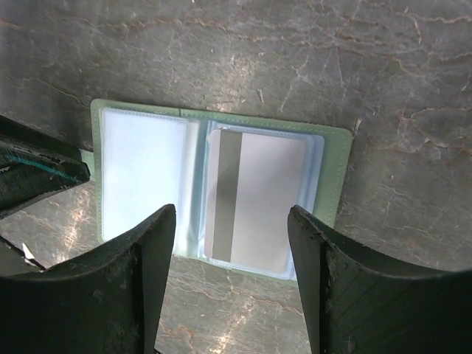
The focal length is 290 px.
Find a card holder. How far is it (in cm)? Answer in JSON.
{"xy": [233, 172], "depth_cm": 18.2}
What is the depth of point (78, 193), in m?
0.225
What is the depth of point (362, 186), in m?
0.164
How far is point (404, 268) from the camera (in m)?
0.069
